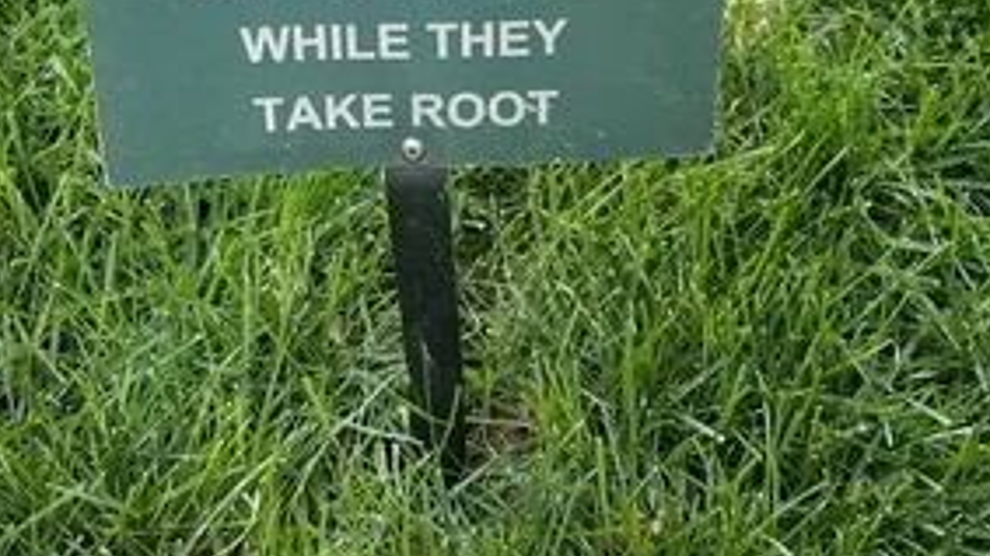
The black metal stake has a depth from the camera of 119 cm.
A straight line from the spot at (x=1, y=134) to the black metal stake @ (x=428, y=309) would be 29 cm long.
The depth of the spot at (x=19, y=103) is 138 cm.
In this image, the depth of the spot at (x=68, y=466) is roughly 121 cm.
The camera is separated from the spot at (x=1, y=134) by 135 cm.
